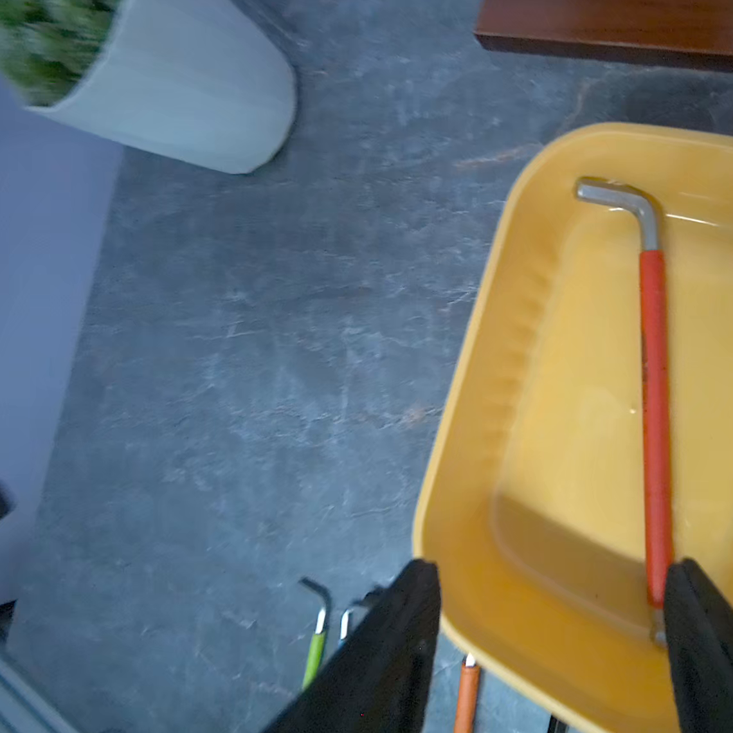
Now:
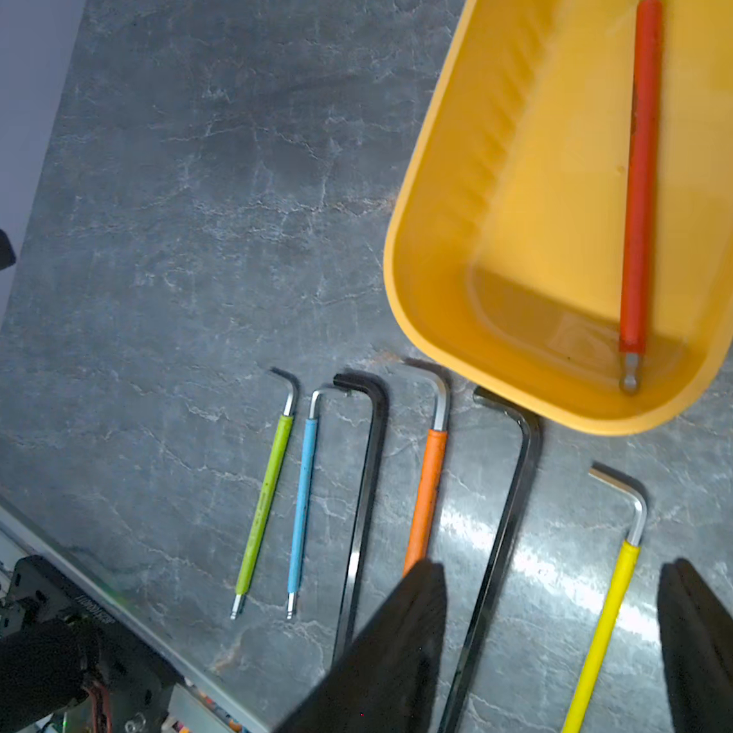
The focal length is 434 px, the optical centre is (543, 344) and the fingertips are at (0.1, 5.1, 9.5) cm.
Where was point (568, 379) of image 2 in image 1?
[596, 629]
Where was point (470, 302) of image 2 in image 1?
[494, 537]
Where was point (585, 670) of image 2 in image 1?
out of view
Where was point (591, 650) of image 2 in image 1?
out of view
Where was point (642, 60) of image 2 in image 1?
[649, 311]
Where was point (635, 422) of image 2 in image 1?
out of view
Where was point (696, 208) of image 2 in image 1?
[711, 454]
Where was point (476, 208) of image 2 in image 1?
[497, 442]
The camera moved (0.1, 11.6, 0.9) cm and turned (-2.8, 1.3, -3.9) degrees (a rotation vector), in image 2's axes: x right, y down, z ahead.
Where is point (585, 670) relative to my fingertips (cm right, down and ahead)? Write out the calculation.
In image 1: out of view, so can't triangulate
Depth by eye ≈ 23.0 cm
Right of the camera ≈ 2.2 cm
Down from the camera ≈ 16.1 cm
Offset = (right, down, depth) - fingertips = (2.2, 16.1, 23.0) - (0.1, 5.1, 9.5) = (2.1, 11.0, 13.5) cm
Would closing now pinch that exact spot? no
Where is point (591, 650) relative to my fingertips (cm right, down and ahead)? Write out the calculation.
In image 1: out of view, so can't triangulate
Depth by eye ≈ 22.9 cm
Right of the camera ≈ 2.6 cm
Down from the camera ≈ 15.1 cm
Offset = (right, down, depth) - fingertips = (2.6, 15.1, 22.9) - (0.1, 5.1, 9.5) = (2.5, 10.0, 13.4) cm
Would closing now pinch that exact spot? no
